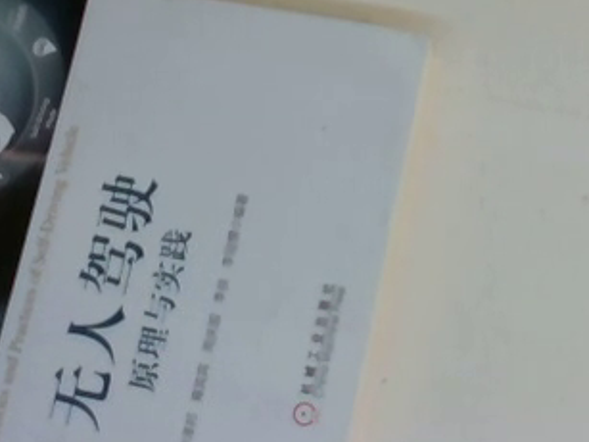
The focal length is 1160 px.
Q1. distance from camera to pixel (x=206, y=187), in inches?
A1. About 13.3 in

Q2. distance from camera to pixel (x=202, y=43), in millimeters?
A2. About 350 mm

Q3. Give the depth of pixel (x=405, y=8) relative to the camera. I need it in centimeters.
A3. About 35.4 cm

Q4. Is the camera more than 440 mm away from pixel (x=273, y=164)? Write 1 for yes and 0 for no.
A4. 0

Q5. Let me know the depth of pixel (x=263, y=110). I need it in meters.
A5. About 0.342 m

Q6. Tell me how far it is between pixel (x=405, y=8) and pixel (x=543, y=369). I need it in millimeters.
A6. About 116 mm

